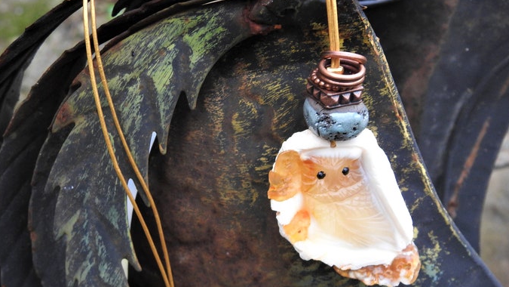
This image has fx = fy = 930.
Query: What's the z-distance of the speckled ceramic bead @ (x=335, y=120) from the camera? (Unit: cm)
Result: 23.3 centimetres
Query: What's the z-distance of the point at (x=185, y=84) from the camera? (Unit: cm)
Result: 24.6 centimetres
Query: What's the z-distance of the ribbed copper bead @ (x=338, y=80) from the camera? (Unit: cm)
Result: 23.0 centimetres
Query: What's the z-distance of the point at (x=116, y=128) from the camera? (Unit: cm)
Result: 24.6 centimetres
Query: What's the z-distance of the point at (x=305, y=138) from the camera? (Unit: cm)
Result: 24.0 centimetres
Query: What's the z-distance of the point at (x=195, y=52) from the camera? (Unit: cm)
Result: 24.5 centimetres
